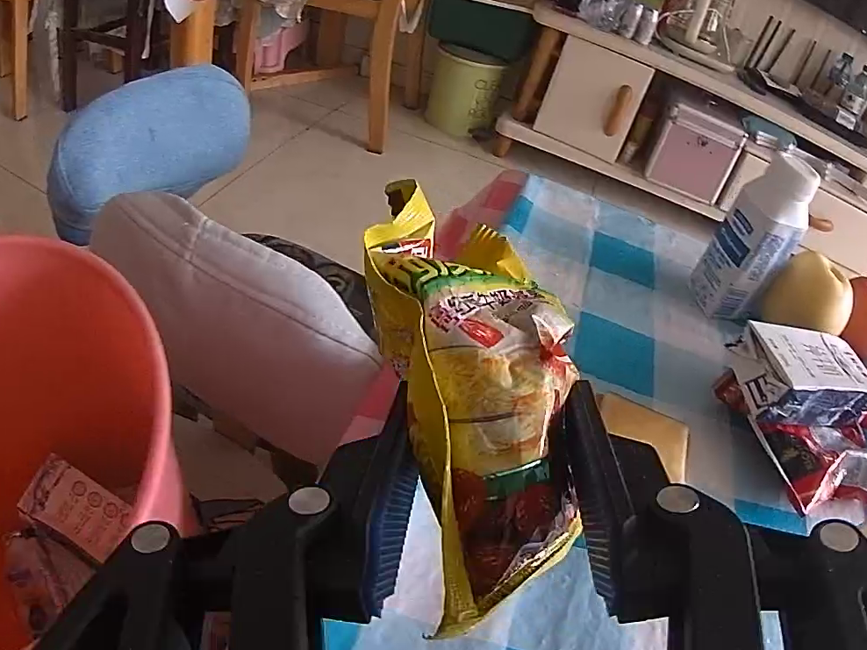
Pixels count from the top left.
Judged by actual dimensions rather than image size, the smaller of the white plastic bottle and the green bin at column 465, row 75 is the white plastic bottle.
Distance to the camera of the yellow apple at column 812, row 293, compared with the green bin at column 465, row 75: closer.
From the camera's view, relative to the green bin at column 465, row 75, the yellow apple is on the right.
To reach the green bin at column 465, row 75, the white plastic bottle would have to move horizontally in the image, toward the left.
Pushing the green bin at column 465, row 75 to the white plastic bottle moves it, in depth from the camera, closer
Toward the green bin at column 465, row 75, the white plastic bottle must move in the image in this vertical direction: up.
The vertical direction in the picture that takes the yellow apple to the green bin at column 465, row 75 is up.
